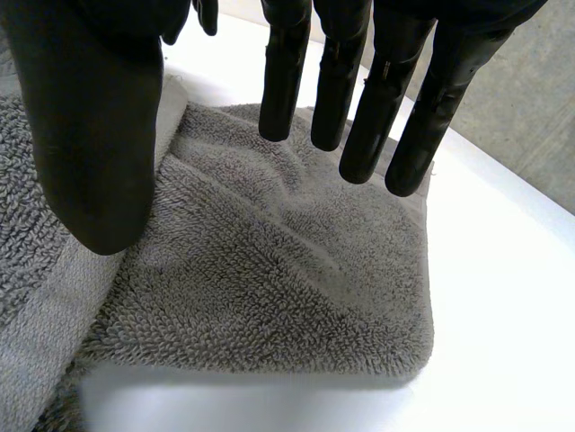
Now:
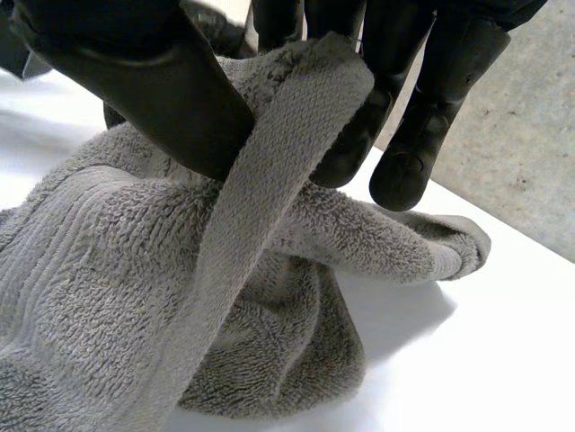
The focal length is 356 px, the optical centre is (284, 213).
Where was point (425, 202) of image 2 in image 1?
[550, 226]
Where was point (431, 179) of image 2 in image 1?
[553, 200]
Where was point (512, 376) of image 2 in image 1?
out of view
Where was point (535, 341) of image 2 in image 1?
out of view
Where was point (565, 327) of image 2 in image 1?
out of view
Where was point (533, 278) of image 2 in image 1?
out of view
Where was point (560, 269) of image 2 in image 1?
out of view
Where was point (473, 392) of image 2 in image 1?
out of view
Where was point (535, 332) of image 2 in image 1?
out of view
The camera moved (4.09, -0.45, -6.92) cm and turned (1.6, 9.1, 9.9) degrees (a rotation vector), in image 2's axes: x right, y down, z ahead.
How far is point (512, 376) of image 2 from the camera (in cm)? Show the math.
In image 1: out of view, so can't triangulate
Estimated depth ≈ 29.9 cm
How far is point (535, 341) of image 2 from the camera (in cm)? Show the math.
In image 1: out of view, so can't triangulate
Estimated depth ≈ 35.1 cm
